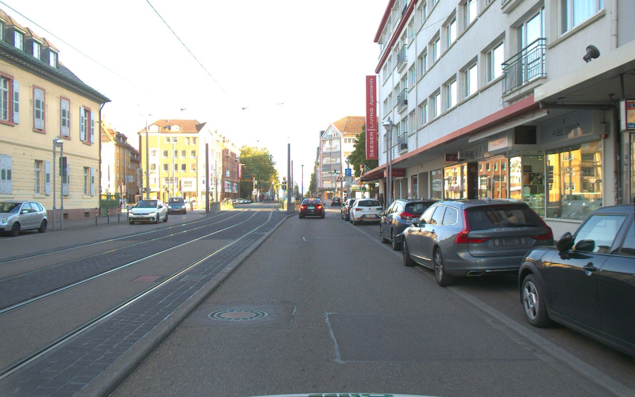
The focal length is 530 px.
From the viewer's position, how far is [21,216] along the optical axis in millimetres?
23177

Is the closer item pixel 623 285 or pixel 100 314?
pixel 623 285

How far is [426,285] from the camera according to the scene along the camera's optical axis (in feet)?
31.5

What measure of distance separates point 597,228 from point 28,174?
1280 inches

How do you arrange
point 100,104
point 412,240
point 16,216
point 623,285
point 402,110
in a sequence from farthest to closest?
1. point 100,104
2. point 402,110
3. point 16,216
4. point 412,240
5. point 623,285

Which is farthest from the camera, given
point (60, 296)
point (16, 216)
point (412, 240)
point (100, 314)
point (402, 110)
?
point (402, 110)

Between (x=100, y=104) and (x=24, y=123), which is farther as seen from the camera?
(x=100, y=104)

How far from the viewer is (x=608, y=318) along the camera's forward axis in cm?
496

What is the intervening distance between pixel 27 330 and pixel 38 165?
30.6m

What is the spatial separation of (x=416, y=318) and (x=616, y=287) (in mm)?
2714

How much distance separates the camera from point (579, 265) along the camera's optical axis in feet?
17.7

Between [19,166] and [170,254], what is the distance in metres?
20.8

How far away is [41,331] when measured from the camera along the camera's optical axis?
5890mm

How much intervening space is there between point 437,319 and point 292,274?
4472 millimetres

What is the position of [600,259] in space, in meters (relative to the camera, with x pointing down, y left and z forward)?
(0.58, -2.64, 5.08)

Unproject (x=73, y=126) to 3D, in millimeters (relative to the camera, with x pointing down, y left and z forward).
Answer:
(-4582, 17315, 37139)

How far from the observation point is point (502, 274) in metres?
8.94

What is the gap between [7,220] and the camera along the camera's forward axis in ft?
73.7

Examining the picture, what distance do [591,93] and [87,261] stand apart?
1157 cm

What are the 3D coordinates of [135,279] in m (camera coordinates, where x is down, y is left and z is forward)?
(1.45, 3.39, 9.67)

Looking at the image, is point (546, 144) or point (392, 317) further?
point (546, 144)

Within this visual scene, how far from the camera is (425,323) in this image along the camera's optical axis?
6.66 m

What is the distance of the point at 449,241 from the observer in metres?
9.23
